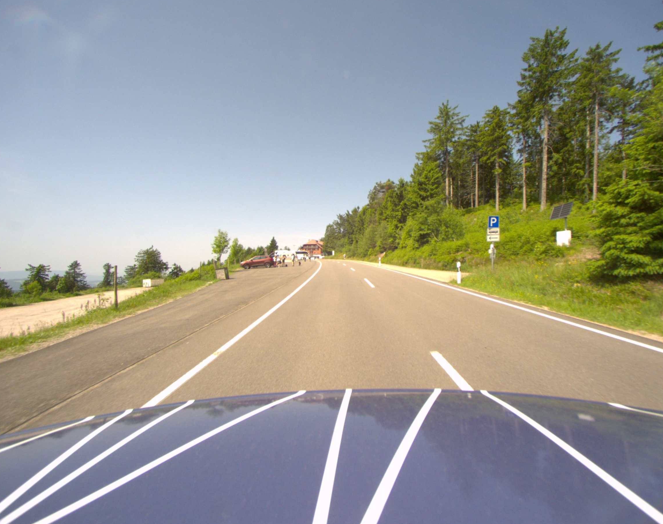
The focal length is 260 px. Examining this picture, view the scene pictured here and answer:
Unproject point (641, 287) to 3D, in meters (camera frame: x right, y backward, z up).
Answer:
(8.46, -6.60, -0.68)

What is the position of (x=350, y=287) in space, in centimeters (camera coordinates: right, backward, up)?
(96, -1274, -124)

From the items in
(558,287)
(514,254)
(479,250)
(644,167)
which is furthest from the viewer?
(479,250)

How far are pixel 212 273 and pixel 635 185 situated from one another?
22639 mm

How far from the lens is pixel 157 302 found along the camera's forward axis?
12.2 metres

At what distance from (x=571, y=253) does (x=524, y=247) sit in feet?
10.3

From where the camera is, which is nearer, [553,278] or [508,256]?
[553,278]

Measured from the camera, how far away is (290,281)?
16.7 metres

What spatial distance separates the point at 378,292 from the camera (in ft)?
36.9

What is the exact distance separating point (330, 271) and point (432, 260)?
10.7 metres

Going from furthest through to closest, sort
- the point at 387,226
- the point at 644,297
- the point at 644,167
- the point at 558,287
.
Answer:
the point at 387,226
the point at 558,287
the point at 644,167
the point at 644,297

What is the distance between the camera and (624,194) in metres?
6.96

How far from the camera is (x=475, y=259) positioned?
72.3ft

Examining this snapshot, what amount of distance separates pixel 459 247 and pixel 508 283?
1556 centimetres

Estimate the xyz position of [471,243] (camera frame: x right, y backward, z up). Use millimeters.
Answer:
(13912, -24999, 1837)

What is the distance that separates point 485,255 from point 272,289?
1753 centimetres

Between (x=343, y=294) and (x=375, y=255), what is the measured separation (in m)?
42.9

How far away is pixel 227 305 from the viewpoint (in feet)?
31.8

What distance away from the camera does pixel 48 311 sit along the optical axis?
43440 mm

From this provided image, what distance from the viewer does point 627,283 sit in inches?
288

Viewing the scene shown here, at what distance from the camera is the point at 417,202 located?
41.9m

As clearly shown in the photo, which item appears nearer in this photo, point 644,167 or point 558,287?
point 644,167

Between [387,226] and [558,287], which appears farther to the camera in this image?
[387,226]
